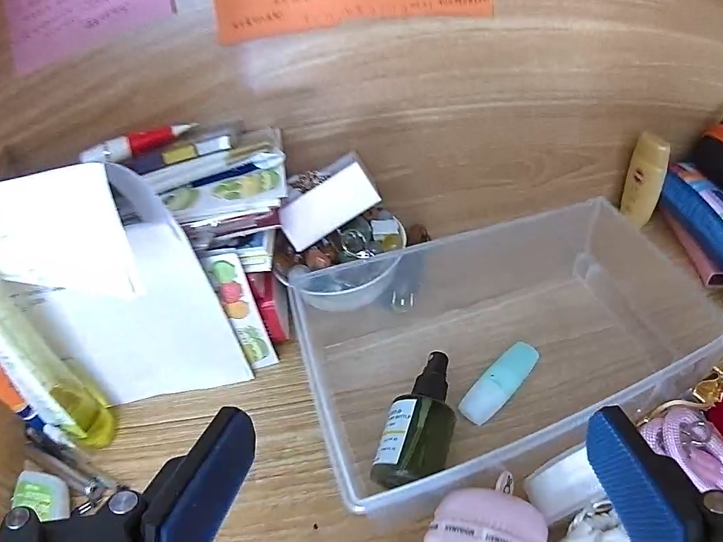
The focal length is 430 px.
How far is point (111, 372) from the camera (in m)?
0.264
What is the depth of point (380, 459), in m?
0.224
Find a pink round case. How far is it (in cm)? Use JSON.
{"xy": [486, 531], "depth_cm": 17.4}
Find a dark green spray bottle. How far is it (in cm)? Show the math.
Pixel: (415, 439)
Opposite edges: (388, 412), (452, 432)
Size in the image = √((452 - 388)² + (432 - 412)²) = 67 px
Actual size ≈ 3.9 cm
Distance = focal length · actual size / size in the image = 430 · 3.9 / 67 = 25.0 cm
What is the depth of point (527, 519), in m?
0.181
